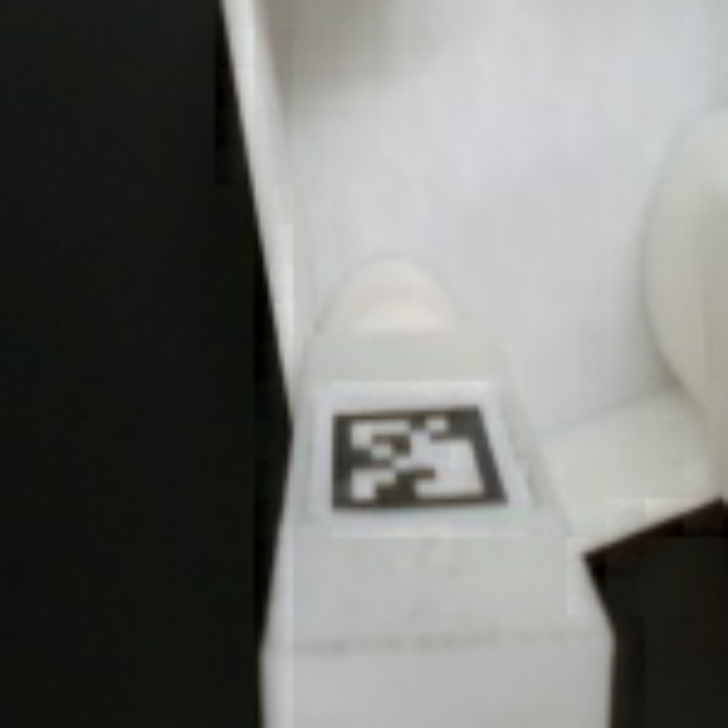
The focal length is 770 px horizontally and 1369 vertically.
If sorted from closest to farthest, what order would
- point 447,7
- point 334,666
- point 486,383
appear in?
point 334,666 → point 486,383 → point 447,7

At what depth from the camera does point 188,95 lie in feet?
0.490

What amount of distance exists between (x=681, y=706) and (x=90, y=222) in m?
0.138

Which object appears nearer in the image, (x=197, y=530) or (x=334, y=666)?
(x=334, y=666)

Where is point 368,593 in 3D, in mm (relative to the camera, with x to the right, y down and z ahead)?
(0, 12, 69)

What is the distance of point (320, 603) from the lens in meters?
0.067

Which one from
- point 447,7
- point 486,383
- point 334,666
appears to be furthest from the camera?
point 447,7

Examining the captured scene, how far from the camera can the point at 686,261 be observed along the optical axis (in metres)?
0.129

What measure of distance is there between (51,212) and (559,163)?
0.098 m

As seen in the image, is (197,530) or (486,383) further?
(197,530)

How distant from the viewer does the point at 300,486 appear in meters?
0.079

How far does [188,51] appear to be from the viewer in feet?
0.487

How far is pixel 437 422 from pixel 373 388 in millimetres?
12

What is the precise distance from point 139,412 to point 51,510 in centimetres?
2.2

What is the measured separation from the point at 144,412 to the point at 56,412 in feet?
0.058

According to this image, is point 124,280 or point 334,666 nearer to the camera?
point 334,666

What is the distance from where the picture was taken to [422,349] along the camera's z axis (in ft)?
0.357

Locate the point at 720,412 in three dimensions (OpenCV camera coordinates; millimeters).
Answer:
(57, 4, 122)

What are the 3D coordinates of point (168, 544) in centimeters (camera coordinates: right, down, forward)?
(-4.1, 2.1, 16.2)

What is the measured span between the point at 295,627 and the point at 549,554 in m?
0.023

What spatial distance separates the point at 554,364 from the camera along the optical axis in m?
0.151

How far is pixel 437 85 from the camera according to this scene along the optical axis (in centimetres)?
14.4

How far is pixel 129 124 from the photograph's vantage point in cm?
15.0
